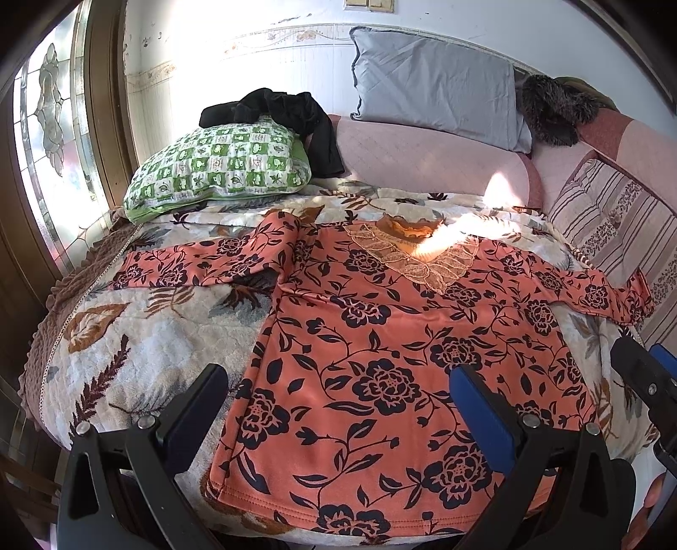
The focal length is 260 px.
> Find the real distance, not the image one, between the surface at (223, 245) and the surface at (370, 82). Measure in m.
0.66
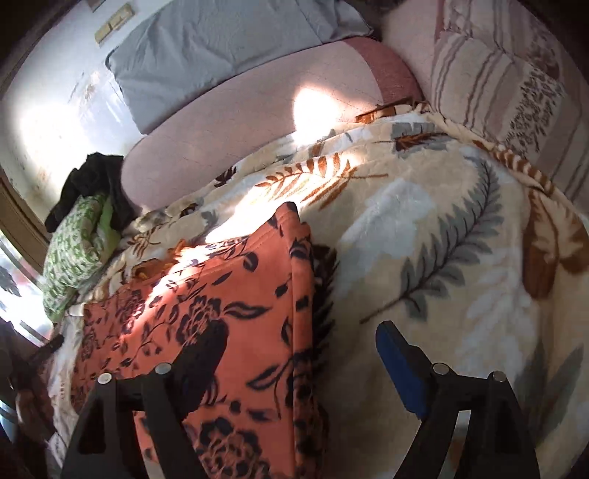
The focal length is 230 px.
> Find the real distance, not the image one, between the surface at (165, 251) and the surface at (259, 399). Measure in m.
0.32
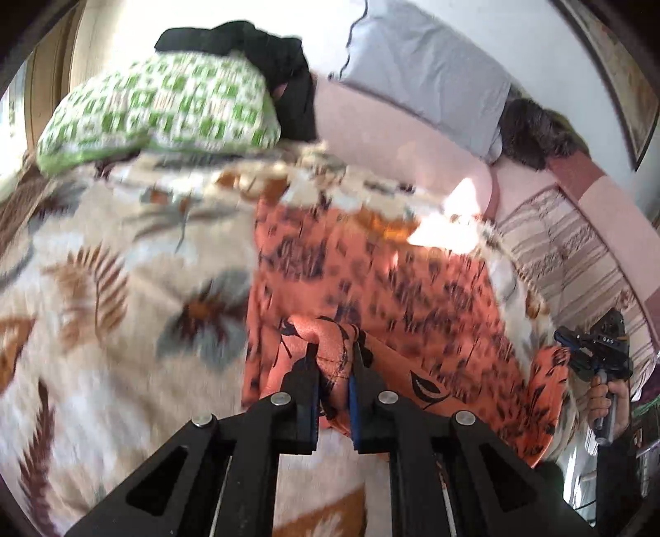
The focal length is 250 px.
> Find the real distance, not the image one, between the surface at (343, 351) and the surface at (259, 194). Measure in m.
0.34
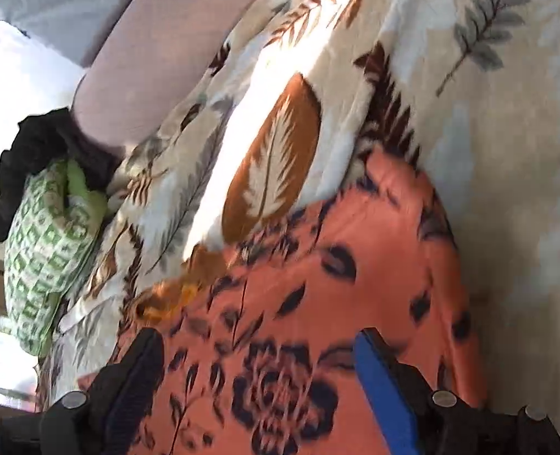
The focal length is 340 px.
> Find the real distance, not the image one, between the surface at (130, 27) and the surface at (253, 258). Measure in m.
0.49
